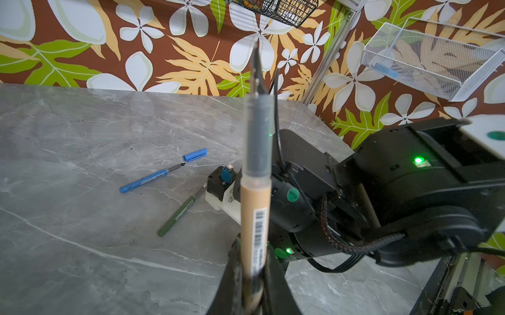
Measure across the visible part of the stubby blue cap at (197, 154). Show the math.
Physical size ≈ 5.5 cm
Edge pixels: (184, 159), (206, 151)
Size in pixels = √((206 − 184)² + (159 − 151)²) = 23 px
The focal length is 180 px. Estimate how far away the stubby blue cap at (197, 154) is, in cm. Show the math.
Depth = focal length × physical size ÷ size in pixels = 180 × 5.5 ÷ 23 = 43.0 cm
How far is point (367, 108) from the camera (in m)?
0.695
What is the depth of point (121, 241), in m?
0.259
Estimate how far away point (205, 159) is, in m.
0.418
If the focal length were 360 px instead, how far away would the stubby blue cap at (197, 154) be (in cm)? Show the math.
Depth = focal length × physical size ÷ size in pixels = 360 × 5.5 ÷ 23 = 86.1 cm
